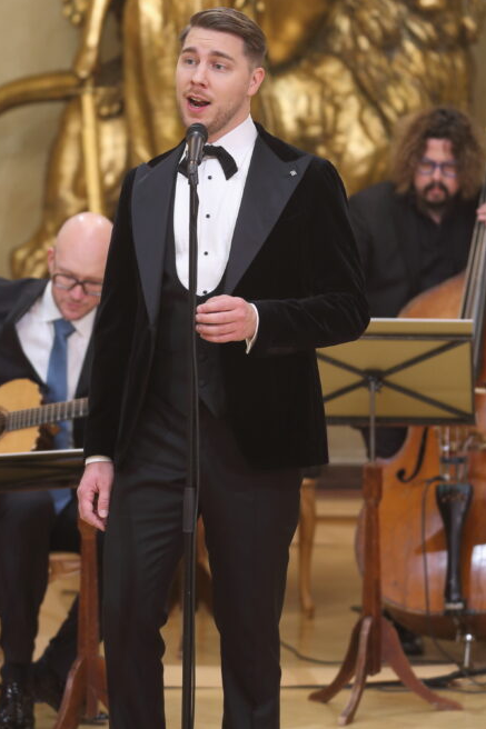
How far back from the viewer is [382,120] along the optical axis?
17429 millimetres

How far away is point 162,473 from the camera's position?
694 cm

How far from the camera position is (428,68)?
17330 millimetres

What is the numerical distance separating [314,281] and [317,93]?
34.7ft

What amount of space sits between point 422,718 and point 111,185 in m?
8.00

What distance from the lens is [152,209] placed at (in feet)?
23.1

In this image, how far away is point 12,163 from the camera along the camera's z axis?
18741mm

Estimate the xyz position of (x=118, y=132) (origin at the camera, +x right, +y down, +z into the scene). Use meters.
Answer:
(-0.63, -1.17, 17.83)

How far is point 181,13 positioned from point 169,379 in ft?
34.6

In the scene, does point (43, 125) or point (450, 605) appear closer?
point (450, 605)

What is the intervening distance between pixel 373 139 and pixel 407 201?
5462mm

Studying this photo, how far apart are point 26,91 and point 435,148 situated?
6488 mm

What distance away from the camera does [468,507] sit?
1051 centimetres

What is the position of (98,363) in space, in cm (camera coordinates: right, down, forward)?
(-29, 0, 708)

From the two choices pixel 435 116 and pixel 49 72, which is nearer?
pixel 435 116

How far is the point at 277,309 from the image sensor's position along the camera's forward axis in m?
6.62

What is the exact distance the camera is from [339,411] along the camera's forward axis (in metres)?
10.3

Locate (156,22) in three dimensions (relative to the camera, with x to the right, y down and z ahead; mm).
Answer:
(-425, -1676, 17305)

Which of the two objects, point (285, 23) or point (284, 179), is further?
point (285, 23)

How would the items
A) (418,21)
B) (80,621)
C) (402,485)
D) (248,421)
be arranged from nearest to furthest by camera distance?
(248,421) < (80,621) < (402,485) < (418,21)

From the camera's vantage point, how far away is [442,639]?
37.2 feet

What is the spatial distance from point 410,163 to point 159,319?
4.99m

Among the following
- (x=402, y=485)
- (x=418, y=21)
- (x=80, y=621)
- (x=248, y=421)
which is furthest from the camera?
(x=418, y=21)
